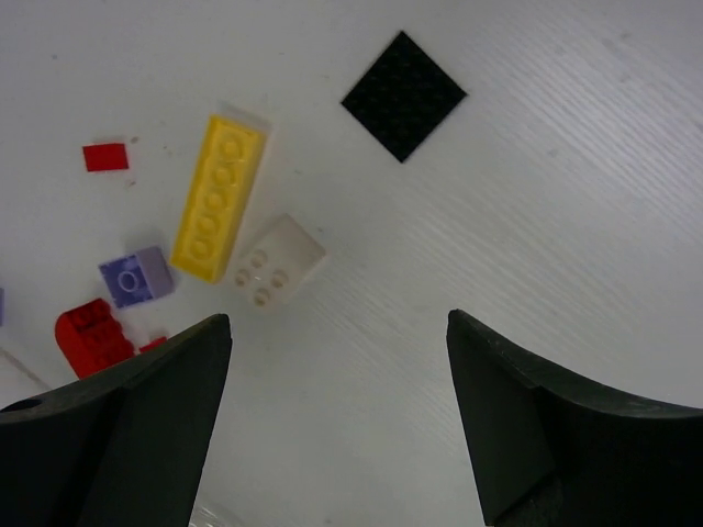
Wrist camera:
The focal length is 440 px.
Query: from the fingertips to the flat black square, what's the x, y, z offset in metres? axes are x right, y down, z forward.
Result: (0.031, -0.109, 0.078)
